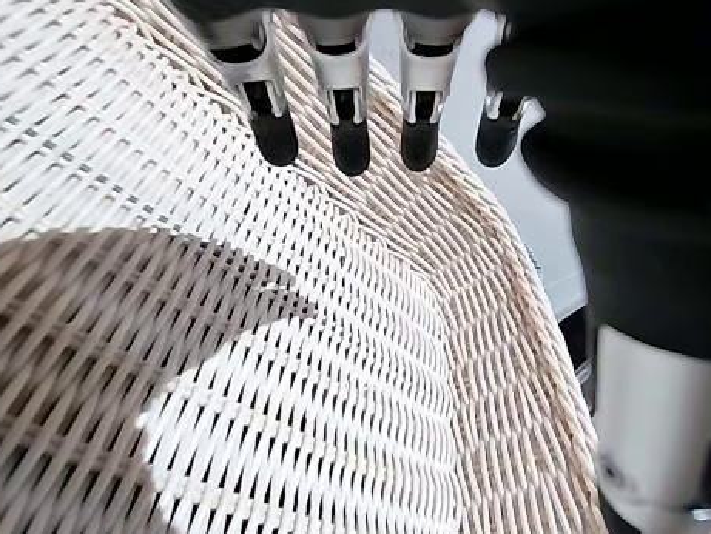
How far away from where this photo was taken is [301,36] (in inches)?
9.00

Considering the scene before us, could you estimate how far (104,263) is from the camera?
14.5 centimetres

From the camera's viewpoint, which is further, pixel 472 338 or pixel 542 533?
pixel 472 338

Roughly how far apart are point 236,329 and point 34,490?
0.256 ft

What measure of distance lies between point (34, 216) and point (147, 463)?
75 mm

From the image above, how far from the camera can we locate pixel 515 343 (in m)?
0.262

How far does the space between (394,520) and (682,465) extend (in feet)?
0.444

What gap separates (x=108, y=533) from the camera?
109 millimetres

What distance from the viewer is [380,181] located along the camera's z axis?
0.274 metres

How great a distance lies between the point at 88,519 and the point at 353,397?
11.0cm

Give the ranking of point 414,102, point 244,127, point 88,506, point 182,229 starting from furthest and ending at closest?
point 244,127, point 182,229, point 414,102, point 88,506

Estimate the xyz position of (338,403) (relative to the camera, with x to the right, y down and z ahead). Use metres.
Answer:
(-0.007, 0.055, 0.190)

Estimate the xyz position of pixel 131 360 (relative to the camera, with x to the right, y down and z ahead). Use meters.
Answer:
(-0.063, 0.026, 0.134)

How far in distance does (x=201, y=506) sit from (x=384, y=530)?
7.6 cm

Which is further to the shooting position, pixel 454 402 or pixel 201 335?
pixel 454 402

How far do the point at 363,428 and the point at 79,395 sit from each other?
0.108m

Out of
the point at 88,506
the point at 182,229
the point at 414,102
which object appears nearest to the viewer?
the point at 88,506

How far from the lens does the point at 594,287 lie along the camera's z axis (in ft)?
0.212

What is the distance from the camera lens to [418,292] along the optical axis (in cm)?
29.0

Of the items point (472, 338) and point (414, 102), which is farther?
point (472, 338)

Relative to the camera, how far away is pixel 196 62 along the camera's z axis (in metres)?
0.226

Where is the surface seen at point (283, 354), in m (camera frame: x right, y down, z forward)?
(-0.028, 0.034, 0.182)

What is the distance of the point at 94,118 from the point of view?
0.173 metres
